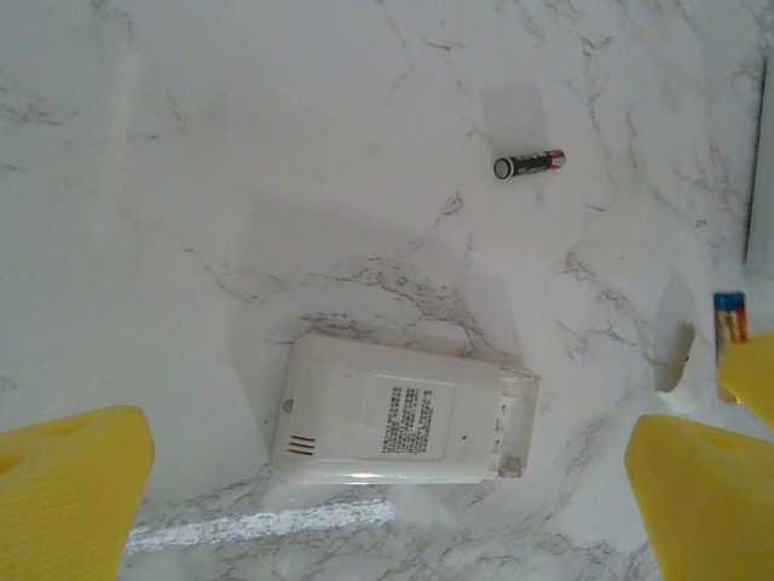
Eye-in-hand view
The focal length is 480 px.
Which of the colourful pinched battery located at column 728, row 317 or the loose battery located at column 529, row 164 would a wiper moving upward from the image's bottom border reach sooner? the colourful pinched battery
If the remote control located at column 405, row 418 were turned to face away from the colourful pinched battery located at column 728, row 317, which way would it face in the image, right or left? left
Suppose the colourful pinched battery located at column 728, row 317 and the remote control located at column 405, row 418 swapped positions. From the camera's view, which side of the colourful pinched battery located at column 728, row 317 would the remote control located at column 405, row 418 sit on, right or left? right
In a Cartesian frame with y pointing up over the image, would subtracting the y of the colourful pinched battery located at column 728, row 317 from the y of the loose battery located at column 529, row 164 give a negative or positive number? positive
